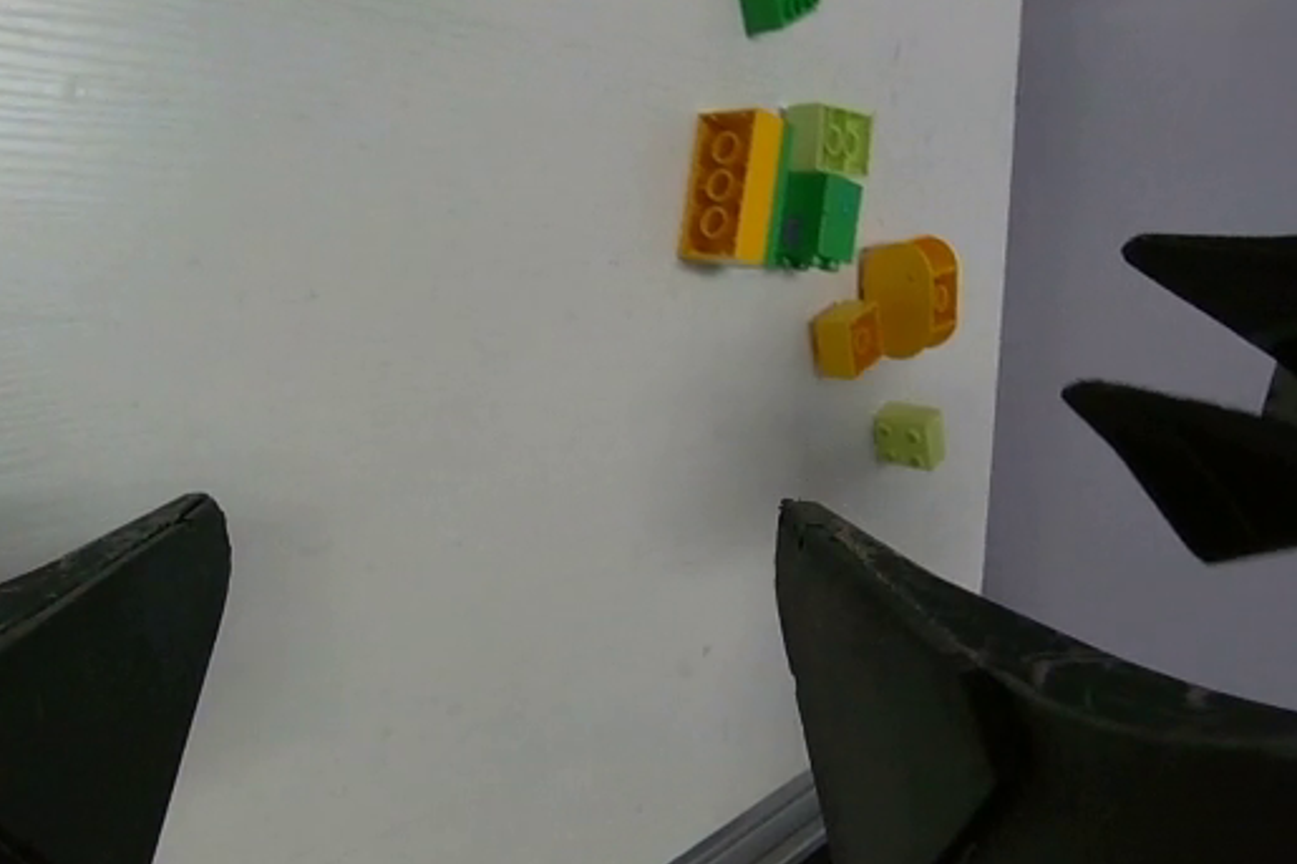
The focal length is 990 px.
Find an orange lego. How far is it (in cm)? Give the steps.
Position in the image: (739, 142)
Edges: (720, 263), (744, 111)
Apparent size = √((744 − 720)² + (263 − 111)²) = 154 px
Physical size ≈ 6.5 cm
Depth = focal length × physical size / apparent size = 990 × 6.5 / 154 = 41.8 cm
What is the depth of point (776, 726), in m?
0.547
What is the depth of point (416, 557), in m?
0.358
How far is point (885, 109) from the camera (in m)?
0.540
